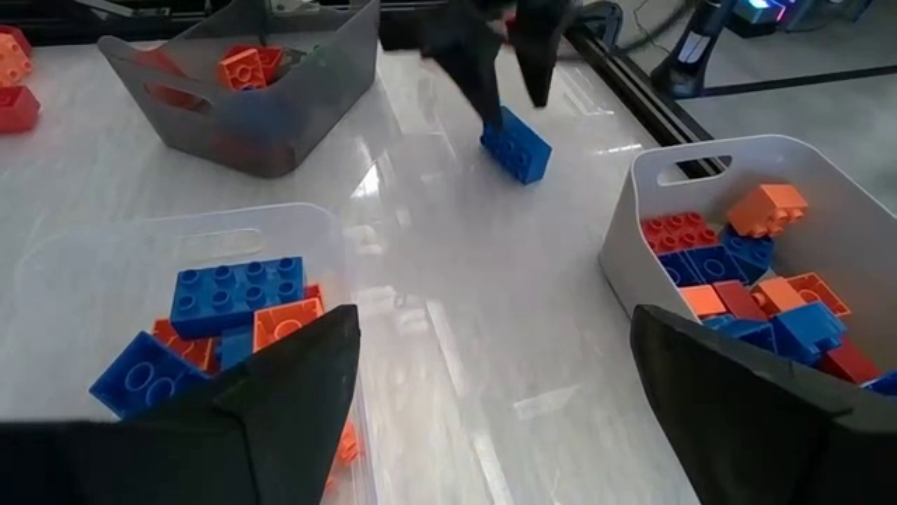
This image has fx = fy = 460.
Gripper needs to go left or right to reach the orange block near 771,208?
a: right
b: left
a: right
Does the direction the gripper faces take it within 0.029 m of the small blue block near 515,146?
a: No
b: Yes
a: No
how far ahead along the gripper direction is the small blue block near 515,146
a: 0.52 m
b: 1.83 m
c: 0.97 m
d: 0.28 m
d: 0.28 m
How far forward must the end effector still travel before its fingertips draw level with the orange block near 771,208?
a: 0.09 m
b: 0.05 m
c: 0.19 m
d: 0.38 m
c: 0.19 m
